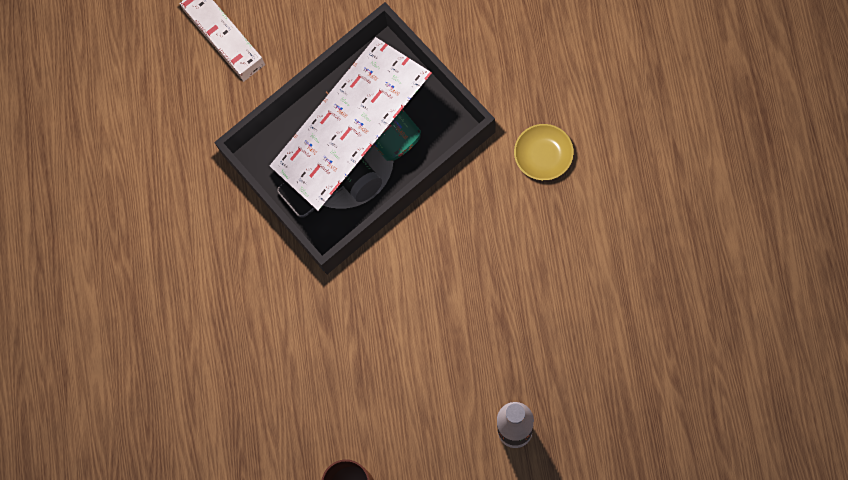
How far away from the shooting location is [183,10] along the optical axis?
2.64 metres

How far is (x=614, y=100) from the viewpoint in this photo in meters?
2.54

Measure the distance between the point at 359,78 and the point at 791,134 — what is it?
777 millimetres

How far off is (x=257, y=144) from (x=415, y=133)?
1.017 feet

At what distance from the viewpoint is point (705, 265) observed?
2.46 metres

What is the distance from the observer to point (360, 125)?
238.5 centimetres

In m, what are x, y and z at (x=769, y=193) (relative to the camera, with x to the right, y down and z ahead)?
(0.612, -0.082, 2.484)

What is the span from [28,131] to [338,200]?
1.969 ft

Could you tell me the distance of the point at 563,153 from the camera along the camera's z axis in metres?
2.52

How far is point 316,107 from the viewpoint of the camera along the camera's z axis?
2.57 metres

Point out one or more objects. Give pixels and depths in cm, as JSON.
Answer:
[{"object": "bottle", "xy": [515, 424], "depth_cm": 220.5}]

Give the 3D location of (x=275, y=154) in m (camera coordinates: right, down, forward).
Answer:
(-0.270, -0.156, 2.555)

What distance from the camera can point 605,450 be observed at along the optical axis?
2.39m

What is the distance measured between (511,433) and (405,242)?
432 mm

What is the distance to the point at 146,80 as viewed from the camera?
261.0cm
